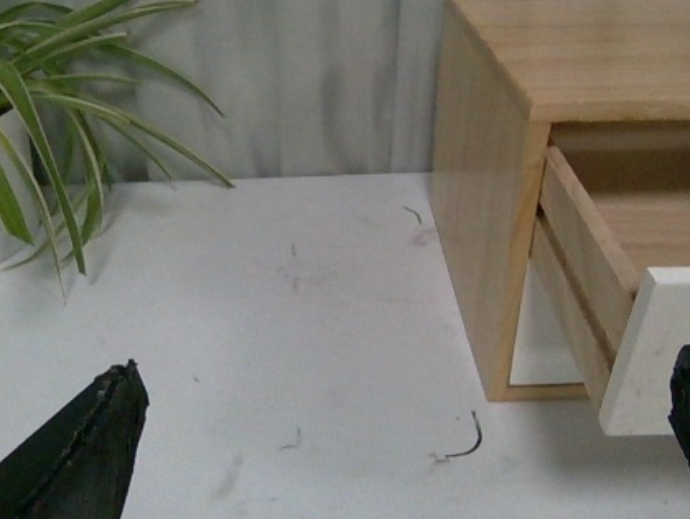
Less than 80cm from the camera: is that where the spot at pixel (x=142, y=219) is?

yes

